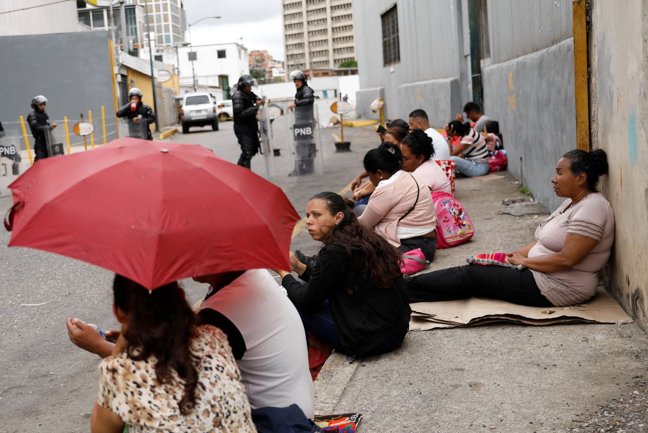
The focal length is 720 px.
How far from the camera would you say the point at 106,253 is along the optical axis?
2.08 metres

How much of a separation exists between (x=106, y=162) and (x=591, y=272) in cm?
346

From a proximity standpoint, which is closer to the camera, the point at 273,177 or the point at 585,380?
the point at 585,380

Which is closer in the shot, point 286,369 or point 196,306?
point 286,369

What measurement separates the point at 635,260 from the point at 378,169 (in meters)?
2.49

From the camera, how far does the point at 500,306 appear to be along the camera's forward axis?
4.85 m

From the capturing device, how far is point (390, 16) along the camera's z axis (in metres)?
24.5

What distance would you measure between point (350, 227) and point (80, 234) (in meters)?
2.27

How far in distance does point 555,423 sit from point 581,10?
3.20m

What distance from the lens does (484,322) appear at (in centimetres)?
476

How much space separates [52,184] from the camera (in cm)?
235

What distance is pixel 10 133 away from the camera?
14656 mm

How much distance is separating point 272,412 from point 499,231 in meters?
5.28

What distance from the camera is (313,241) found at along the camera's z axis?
315 inches

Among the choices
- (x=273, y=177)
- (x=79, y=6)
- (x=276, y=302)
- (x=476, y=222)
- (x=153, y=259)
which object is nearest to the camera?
(x=153, y=259)

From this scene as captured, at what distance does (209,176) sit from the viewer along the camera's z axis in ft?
7.73

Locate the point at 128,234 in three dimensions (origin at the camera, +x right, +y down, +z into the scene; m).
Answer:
(-0.57, 0.05, 2.11)

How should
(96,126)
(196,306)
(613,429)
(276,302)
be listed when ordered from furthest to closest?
(96,126), (196,306), (613,429), (276,302)

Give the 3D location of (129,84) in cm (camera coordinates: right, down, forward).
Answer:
(-939, -635, 3459)

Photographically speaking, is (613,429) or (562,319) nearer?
(613,429)

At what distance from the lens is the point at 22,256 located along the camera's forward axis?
831 centimetres

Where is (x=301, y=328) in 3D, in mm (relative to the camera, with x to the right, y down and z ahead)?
(-84, 430, 2742)

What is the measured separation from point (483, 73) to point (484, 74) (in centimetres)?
18
